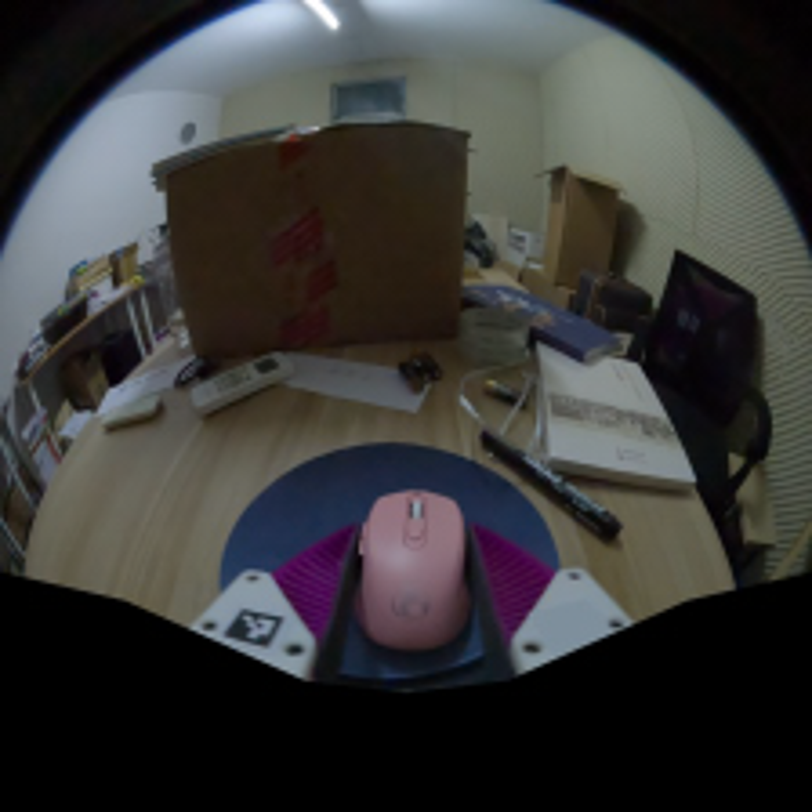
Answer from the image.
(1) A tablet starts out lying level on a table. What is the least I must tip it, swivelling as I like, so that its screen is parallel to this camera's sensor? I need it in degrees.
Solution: 54 deg
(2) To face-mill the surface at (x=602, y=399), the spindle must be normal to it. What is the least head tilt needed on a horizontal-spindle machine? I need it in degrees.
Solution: 89 deg
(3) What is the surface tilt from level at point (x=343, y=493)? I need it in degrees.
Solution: 1 deg
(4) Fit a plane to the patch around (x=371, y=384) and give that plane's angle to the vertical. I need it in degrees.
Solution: 89 deg
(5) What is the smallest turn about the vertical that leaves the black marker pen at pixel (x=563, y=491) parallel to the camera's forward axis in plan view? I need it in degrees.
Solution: 37 deg
